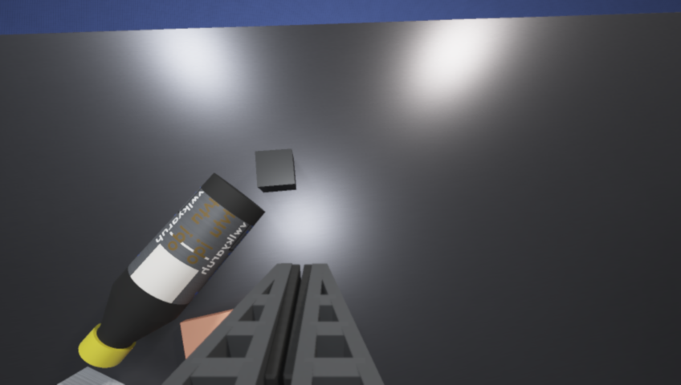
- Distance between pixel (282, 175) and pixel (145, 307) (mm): 132
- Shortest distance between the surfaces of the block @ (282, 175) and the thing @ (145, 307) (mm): 12
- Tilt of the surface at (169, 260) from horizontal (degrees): 3
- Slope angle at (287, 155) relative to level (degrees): 0
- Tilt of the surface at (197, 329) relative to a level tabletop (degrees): 14
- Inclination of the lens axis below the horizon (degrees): 79
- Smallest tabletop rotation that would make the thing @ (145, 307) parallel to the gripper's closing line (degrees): 53
